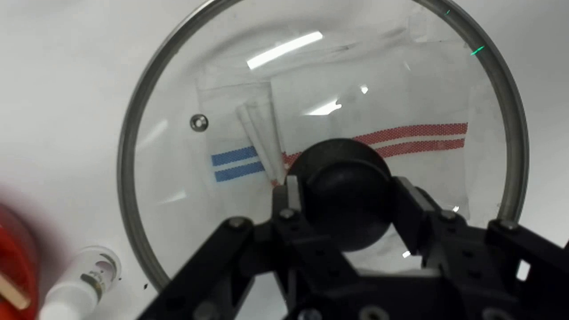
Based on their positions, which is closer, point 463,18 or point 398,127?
point 463,18

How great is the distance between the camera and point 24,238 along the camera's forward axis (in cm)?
28.4

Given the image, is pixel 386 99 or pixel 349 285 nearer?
pixel 349 285

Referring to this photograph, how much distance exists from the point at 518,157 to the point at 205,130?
24.3 cm

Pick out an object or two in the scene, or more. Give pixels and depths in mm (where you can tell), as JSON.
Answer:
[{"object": "glass lid", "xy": [214, 75]}, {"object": "black knob", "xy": [341, 195], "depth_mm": 154}]

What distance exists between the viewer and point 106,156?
303mm

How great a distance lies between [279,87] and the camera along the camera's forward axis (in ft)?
0.859

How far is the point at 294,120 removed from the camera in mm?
269

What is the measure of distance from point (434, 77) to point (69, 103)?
1.020 ft

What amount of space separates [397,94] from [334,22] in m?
0.086

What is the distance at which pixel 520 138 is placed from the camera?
20.8 centimetres

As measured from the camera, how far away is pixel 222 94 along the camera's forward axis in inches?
11.43

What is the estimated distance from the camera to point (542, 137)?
334mm

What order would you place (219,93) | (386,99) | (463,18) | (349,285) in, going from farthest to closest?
(219,93)
(386,99)
(463,18)
(349,285)

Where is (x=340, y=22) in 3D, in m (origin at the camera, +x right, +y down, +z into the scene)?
(0.048, -0.122, 0.286)

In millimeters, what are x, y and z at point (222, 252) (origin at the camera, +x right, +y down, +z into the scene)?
(-20, 29, 102)

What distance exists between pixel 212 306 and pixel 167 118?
0.245 meters

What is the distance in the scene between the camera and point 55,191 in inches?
12.09
